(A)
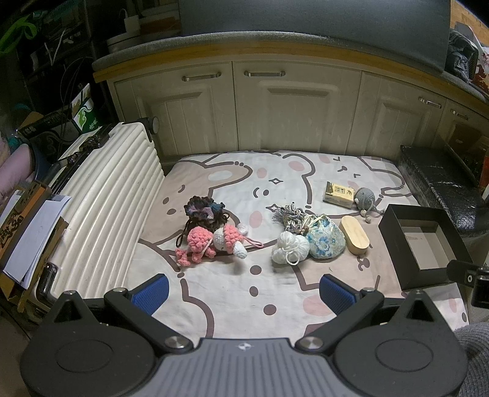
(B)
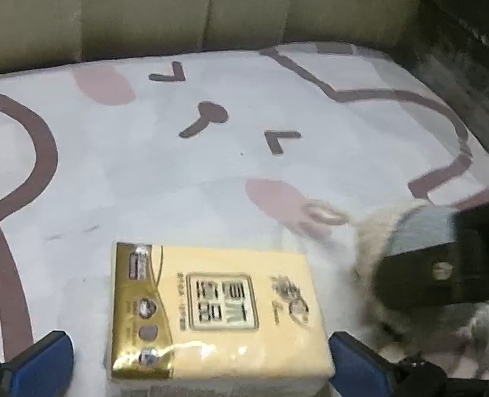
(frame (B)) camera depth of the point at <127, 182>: 7.8 in.
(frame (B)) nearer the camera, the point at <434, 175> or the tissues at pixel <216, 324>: The tissues at pixel <216, 324>.
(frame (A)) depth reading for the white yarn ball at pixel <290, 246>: 14.4 in.
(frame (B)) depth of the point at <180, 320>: 5.0 in.
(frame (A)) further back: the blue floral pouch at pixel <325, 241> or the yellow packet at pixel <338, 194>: The yellow packet.
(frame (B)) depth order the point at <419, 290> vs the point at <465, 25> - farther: The point at <465, 25>.
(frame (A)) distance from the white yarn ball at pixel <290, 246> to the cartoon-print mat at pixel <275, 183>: 8.8 in.
